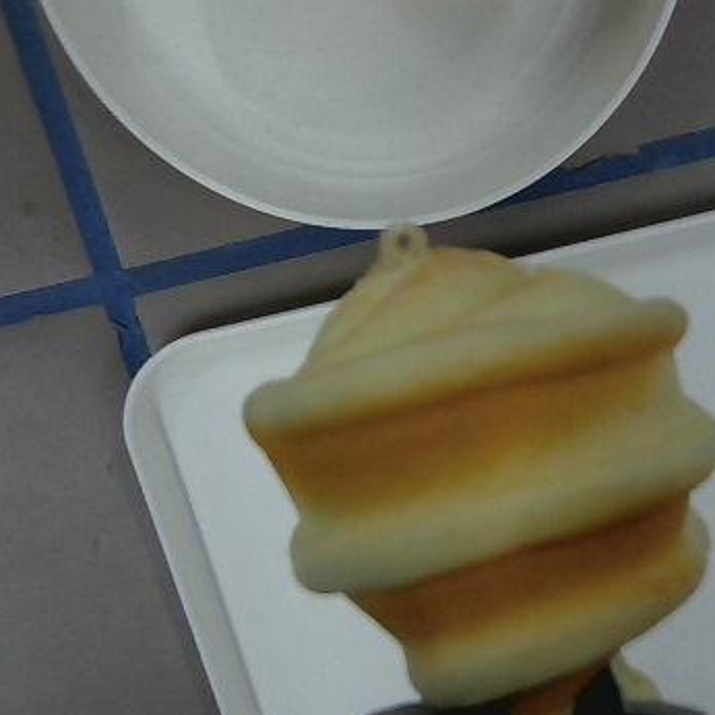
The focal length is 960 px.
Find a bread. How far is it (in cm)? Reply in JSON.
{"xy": [488, 445], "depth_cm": 10.8}
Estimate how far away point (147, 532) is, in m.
0.357
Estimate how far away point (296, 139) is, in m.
0.318
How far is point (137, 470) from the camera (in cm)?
33.6
